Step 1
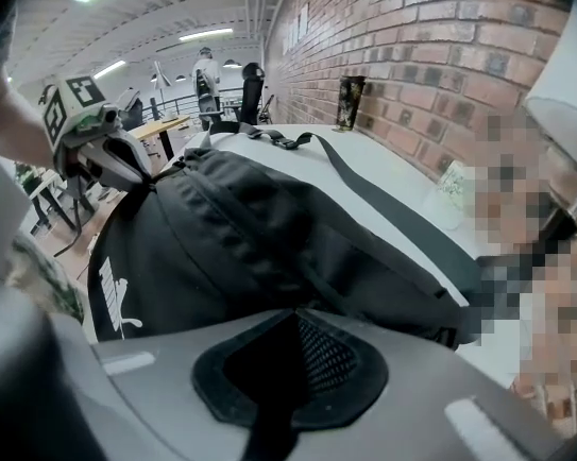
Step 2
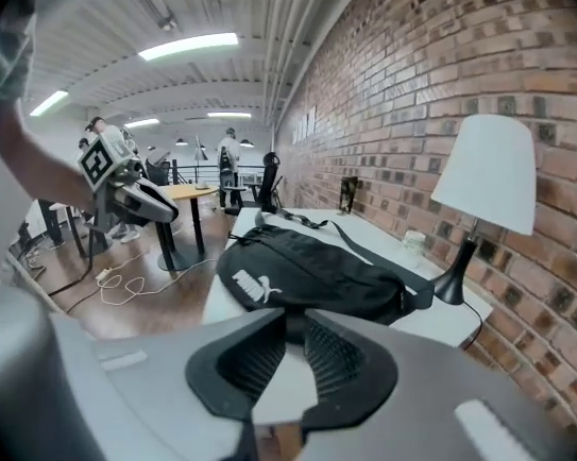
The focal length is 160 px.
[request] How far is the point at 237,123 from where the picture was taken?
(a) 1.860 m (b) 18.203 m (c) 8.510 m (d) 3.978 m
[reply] (d) 3.978 m
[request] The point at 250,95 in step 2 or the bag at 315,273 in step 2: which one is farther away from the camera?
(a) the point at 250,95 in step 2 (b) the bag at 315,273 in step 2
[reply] (a) the point at 250,95 in step 2
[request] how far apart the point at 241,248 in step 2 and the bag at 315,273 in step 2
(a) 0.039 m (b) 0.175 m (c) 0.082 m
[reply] (b) 0.175 m
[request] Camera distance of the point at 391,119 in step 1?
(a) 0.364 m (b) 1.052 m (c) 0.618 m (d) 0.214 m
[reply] (a) 0.364 m
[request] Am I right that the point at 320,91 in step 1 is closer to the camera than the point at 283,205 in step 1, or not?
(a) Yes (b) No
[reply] (b) No
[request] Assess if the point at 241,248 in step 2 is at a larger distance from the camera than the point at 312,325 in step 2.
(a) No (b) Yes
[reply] (b) Yes
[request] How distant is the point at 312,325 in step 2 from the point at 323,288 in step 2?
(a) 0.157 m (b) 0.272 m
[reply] (a) 0.157 m
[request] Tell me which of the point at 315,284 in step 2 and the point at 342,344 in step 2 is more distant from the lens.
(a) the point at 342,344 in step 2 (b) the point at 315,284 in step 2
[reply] (b) the point at 315,284 in step 2
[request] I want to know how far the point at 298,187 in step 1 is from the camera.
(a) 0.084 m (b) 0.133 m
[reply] (b) 0.133 m
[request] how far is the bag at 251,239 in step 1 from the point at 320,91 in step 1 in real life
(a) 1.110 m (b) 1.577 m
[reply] (a) 1.110 m
